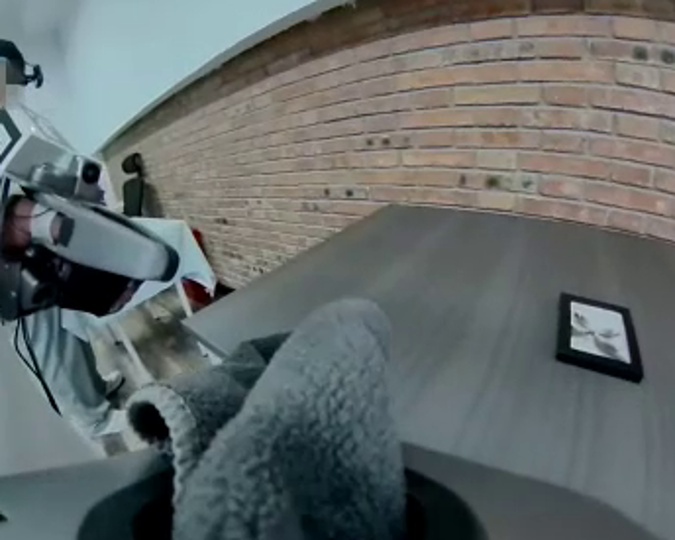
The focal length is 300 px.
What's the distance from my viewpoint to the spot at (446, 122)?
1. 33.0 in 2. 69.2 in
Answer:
1
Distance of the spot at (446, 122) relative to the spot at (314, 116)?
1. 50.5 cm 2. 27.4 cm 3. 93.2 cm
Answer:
1
